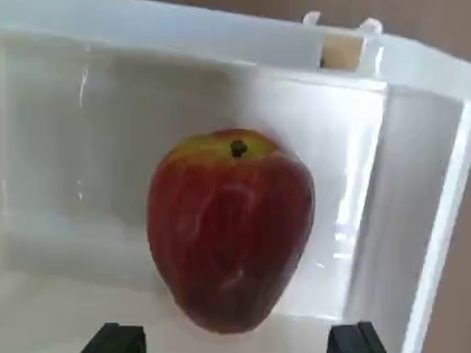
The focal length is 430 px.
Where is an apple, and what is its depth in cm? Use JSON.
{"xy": [231, 198], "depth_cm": 15.6}
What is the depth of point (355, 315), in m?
0.24
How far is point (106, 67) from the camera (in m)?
0.21
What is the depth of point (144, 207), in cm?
23.3
